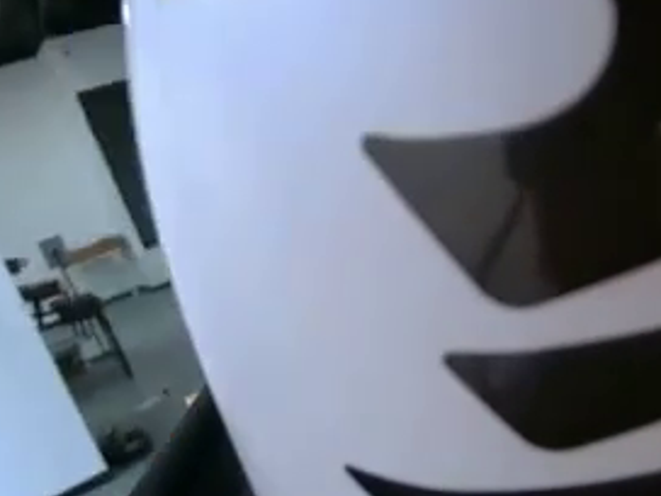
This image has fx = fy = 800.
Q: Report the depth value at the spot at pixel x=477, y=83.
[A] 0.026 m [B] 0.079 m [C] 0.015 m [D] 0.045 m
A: [D]
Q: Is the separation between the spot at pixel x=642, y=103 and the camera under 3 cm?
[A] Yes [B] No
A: [B]
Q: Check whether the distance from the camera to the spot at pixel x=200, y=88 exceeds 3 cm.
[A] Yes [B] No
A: [A]
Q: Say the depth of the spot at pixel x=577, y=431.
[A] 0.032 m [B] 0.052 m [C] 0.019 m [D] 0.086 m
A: [B]
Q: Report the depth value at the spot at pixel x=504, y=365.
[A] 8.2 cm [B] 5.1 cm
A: [B]
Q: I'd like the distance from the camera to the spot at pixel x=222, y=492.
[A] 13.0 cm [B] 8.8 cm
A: [B]
